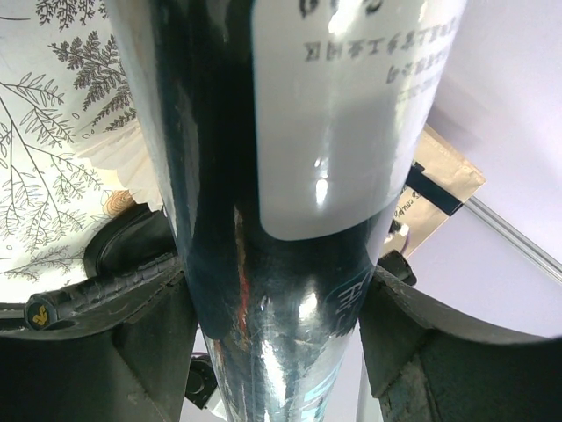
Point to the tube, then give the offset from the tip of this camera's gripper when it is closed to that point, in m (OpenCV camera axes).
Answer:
[290, 176], offset (0.003, -0.027, -0.084)

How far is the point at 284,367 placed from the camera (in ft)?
0.370

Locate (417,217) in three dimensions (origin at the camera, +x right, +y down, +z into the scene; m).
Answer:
(0.293, 0.007, 0.739)

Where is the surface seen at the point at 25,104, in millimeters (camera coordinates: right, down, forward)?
(-120, -51, 158)

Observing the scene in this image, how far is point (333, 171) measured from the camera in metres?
0.067

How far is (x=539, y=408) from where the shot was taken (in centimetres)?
4.5

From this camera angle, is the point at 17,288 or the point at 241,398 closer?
the point at 241,398

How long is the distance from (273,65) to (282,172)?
20 mm

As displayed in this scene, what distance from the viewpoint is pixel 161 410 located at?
92 millimetres

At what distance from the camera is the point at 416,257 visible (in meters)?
0.938

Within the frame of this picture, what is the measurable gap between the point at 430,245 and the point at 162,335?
3.157ft

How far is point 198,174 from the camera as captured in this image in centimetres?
6.9

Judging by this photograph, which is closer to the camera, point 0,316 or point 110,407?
point 110,407

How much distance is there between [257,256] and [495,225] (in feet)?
3.421

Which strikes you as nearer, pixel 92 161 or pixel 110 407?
pixel 110 407

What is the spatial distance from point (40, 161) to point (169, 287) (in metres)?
0.141

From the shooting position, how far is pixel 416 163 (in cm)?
71.2

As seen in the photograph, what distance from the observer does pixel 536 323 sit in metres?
0.881
